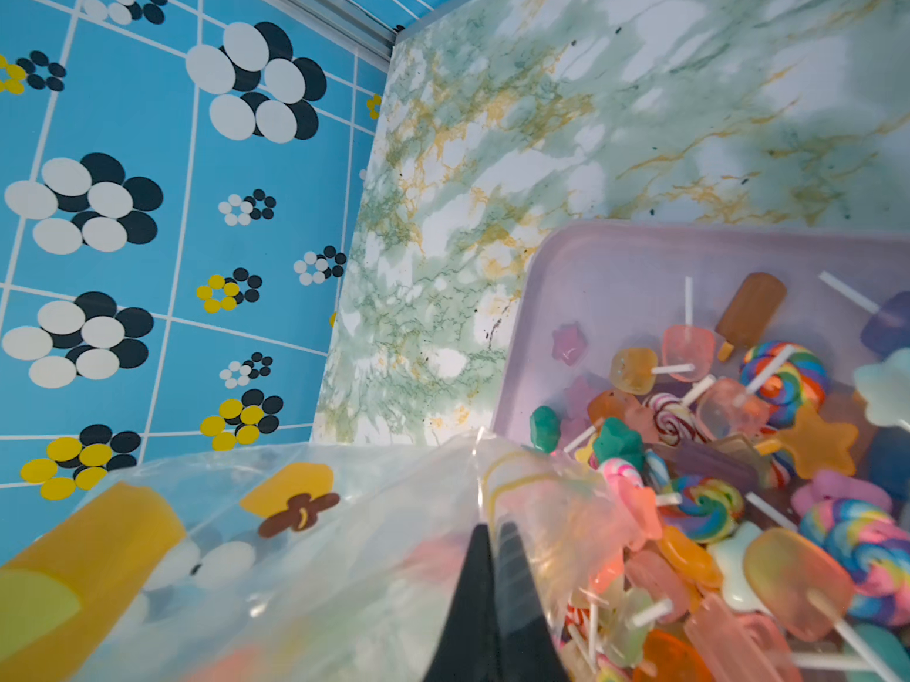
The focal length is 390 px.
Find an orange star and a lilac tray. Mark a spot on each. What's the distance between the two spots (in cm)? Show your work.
Orange star: at (818, 443), depth ≈ 12.9 cm
Lilac tray: at (610, 270), depth ≈ 21.1 cm
Difference across the image ≈ 7.5 cm
Depth difference = 21.1 − 12.9 = 8.2 cm
Straight-line distance = √(difference across the image² + depth difference²) = √(7.5² + 8.2²) = 11.1 cm
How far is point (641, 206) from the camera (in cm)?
20.6
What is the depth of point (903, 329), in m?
0.12
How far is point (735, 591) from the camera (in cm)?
11.2
